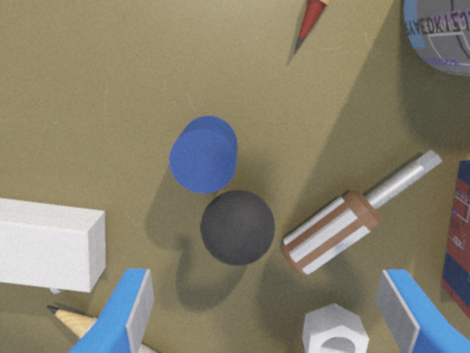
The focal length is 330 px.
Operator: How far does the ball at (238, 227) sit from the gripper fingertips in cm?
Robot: 5.0cm
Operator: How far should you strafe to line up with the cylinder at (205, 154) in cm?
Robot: 2.6cm left
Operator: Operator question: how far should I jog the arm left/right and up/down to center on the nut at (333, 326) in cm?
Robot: 5.3cm right, 9.3cm down
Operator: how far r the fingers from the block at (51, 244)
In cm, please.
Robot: 13.4cm
